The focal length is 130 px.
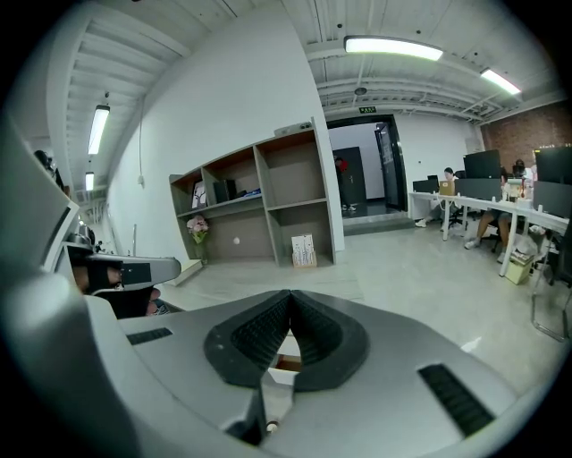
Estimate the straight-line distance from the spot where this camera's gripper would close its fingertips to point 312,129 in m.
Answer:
0.537

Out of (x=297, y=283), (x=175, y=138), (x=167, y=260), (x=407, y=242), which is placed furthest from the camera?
(x=407, y=242)

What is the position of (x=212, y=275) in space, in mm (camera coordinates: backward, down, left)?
(-622, 249, 394)

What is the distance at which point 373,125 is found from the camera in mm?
2896

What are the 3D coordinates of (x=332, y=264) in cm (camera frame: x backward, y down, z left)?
(-54.7, 15.9, -18.5)

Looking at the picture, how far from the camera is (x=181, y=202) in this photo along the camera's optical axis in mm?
730

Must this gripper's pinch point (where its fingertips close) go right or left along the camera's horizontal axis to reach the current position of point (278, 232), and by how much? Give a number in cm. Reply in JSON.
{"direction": "left", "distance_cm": 4.4}

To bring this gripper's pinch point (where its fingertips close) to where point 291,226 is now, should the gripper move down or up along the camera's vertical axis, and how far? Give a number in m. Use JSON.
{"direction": "up", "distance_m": 0.053}

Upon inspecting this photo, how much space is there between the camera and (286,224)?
2.255ft

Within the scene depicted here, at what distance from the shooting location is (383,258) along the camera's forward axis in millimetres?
1676

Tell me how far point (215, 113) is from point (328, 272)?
1.064 meters

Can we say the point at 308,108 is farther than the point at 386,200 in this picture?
No

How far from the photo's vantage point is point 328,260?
1.914 feet

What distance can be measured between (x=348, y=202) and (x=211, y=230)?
395.3 cm

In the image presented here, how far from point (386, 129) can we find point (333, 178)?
3.593m

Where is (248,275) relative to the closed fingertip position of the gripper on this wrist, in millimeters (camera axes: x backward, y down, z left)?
(-474, 166, 179)

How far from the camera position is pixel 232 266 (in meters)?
0.695

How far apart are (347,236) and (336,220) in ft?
7.902

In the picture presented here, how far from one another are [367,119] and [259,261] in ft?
12.385

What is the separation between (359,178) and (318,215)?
3.819m

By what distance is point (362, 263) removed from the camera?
1.703 m

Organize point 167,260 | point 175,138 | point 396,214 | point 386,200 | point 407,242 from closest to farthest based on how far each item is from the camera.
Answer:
point 167,260, point 175,138, point 407,242, point 396,214, point 386,200

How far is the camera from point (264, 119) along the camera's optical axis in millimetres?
576

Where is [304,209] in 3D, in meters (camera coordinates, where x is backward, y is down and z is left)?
(-0.650, -0.082, -0.074)

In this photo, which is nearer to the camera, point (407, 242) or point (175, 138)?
point (175, 138)

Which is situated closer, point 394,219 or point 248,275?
point 248,275

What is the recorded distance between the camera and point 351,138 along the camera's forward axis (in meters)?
3.187
